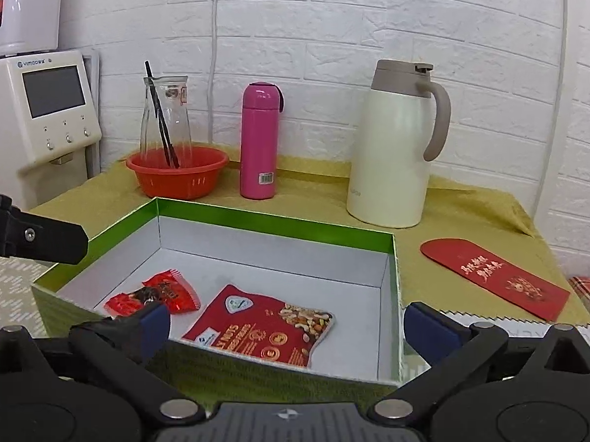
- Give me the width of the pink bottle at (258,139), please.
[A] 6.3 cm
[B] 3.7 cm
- [A] 6.3 cm
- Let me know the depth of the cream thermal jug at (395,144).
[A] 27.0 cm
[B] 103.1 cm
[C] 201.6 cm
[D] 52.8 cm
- [D] 52.8 cm
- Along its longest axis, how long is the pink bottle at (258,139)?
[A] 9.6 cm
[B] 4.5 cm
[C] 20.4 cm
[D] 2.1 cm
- [C] 20.4 cm
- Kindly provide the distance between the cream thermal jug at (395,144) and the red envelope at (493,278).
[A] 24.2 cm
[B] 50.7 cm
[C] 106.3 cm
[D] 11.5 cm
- [A] 24.2 cm
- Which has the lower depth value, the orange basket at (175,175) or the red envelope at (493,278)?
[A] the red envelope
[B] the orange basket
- [A] the red envelope
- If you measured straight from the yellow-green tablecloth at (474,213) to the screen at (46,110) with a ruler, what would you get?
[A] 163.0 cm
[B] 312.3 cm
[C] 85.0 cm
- [C] 85.0 cm
